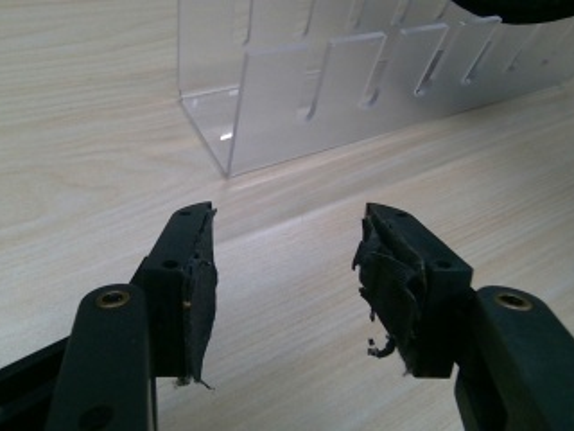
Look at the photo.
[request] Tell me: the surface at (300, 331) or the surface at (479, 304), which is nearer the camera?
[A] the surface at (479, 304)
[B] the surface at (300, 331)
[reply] [A]
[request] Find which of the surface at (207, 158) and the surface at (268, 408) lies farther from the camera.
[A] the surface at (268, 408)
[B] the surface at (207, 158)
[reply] [B]
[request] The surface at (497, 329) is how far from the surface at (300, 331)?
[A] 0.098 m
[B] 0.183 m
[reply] [A]
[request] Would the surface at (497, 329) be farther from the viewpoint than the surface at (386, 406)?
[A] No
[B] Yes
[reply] [A]
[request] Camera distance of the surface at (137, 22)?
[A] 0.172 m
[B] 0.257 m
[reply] [B]
